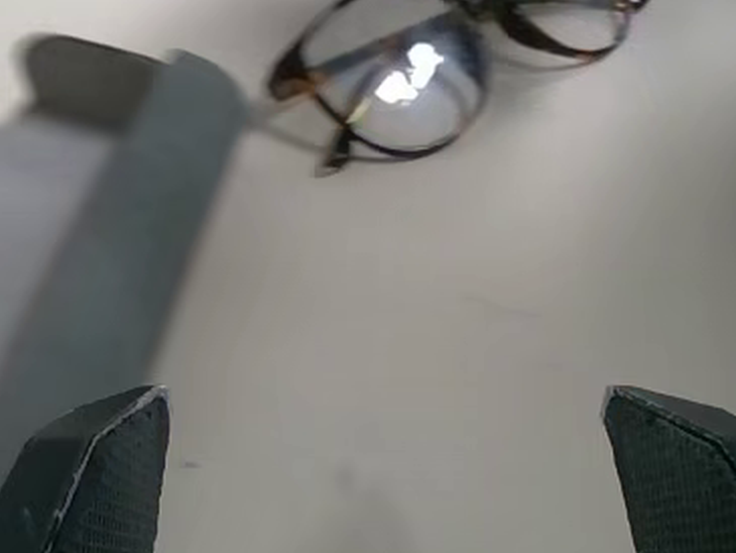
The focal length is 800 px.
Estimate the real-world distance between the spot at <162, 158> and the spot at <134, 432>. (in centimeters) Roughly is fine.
Around 9 centimetres.

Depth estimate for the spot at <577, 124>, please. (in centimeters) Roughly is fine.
I'd estimate 22 centimetres.

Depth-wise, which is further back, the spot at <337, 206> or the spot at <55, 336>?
The spot at <337, 206>, it's more distant.

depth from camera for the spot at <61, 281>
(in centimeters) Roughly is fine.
I'd estimate 14 centimetres.

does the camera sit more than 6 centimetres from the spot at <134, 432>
yes

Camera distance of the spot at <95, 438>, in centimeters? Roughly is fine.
It's about 7 centimetres away.

